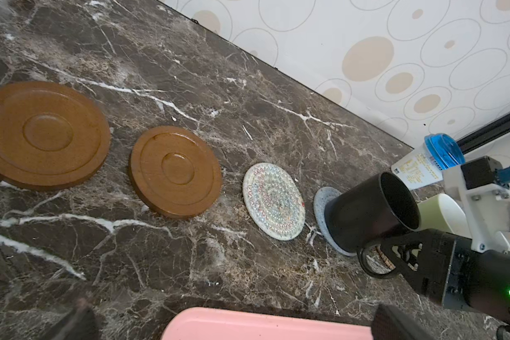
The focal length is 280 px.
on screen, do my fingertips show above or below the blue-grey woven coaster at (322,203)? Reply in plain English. In the picture, the fingertips are below the blue-grey woven coaster at (322,203).
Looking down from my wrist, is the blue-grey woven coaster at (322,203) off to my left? nope
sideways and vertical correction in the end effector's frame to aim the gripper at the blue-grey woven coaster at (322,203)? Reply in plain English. Move 137 mm to the right and 160 mm down.
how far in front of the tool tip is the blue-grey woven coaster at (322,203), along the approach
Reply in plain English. That'd be 299 mm.
